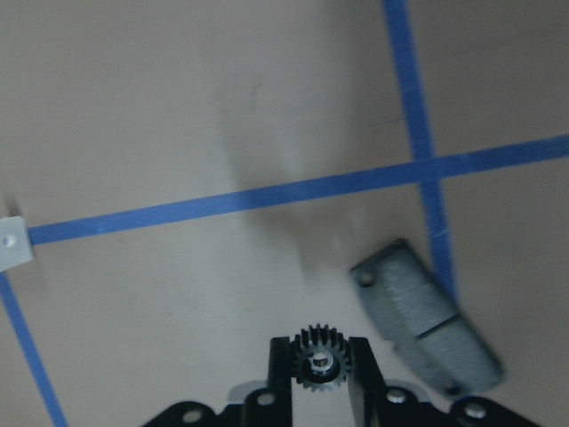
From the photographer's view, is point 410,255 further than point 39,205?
No

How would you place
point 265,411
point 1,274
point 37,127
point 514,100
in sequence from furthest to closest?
1. point 1,274
2. point 37,127
3. point 514,100
4. point 265,411

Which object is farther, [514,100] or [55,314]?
[55,314]

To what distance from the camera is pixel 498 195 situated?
19.3 centimetres

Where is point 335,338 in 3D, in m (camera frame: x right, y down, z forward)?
(0.018, 0.046, 0.154)

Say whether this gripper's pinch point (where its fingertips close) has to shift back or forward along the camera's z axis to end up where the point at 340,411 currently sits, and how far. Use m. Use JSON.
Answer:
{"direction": "back", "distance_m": 0.050}

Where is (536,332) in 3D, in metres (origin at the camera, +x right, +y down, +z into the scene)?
(0.126, 0.059, 0.208)

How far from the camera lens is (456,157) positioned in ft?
0.627

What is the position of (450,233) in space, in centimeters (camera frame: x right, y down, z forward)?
(7.9, 0.9, 20.0)

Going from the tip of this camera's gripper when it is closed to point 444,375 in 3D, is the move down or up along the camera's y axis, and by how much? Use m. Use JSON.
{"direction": "down", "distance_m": 0.025}

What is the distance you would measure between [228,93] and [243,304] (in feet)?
0.358

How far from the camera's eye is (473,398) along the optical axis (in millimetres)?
110

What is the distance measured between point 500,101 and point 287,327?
151 millimetres

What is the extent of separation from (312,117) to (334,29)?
3.9 centimetres

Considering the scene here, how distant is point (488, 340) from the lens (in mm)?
212

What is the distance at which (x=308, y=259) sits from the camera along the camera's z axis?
211 millimetres

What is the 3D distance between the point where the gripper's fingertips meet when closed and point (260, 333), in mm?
71

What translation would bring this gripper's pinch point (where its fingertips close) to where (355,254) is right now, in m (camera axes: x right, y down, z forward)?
(0.022, -0.037, 0.048)

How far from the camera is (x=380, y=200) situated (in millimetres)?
200

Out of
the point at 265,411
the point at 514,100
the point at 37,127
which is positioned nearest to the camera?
the point at 265,411

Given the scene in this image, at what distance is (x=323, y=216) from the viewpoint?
205 mm

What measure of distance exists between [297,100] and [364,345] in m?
0.112

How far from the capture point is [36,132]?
0.688 feet

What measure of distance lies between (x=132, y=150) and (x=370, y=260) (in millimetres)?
130

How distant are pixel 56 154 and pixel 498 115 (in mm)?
215

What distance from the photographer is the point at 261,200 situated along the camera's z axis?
206mm

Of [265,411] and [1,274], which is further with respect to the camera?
[1,274]
